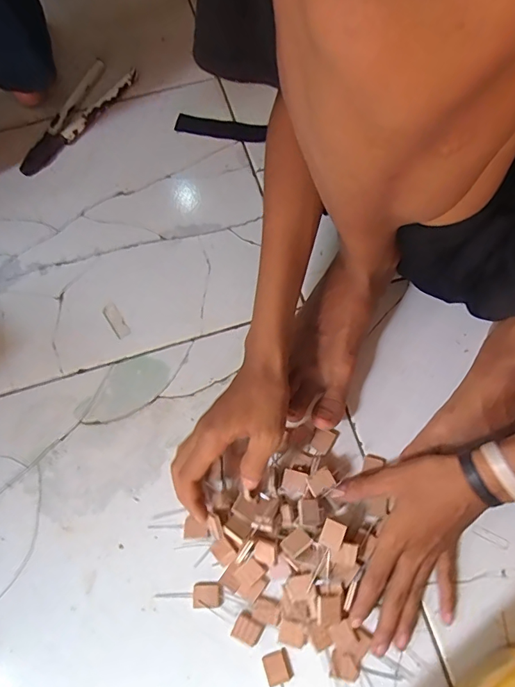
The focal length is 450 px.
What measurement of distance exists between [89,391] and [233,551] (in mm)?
232

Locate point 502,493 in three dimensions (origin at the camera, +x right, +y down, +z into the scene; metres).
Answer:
(0.208, 0.127, 0.383)

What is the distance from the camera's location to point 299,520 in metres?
0.428

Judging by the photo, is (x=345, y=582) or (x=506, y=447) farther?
(x=345, y=582)

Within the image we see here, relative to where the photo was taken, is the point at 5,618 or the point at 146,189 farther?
the point at 146,189

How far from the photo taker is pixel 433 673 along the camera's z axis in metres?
0.407

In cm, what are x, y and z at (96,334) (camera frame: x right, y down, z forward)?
(-18.9, -1.0, 53.0)

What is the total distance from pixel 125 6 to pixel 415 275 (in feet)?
2.101

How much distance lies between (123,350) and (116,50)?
19.22 inches

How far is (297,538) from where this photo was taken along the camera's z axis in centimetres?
41.7

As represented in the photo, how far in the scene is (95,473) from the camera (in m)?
0.471

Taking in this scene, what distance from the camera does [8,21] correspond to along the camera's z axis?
0.725 meters

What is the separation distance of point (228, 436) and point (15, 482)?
0.800 ft

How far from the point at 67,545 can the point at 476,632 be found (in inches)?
15.68

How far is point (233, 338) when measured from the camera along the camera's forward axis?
52.5 centimetres

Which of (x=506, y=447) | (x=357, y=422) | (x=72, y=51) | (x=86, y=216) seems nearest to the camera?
(x=506, y=447)

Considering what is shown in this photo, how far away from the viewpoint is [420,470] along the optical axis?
1.339 ft

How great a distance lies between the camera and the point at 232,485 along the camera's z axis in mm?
463

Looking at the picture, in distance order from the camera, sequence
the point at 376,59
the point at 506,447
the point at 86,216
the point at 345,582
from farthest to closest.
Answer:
the point at 86,216 → the point at 345,582 → the point at 506,447 → the point at 376,59

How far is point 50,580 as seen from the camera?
1.435 feet

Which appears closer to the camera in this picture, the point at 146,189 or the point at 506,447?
the point at 506,447

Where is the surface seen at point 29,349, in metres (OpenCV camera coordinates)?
(-0.264, 0.007, 0.524)

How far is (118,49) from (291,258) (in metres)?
0.514
